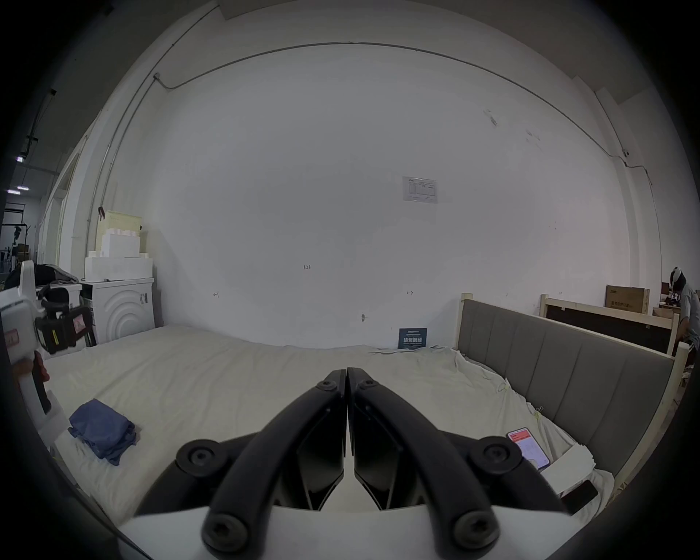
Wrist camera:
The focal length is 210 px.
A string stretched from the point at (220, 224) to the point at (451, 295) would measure 156.5 centimeters.
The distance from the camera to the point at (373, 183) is 115.4 centimeters.
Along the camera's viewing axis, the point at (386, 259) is 117.4 centimeters out.
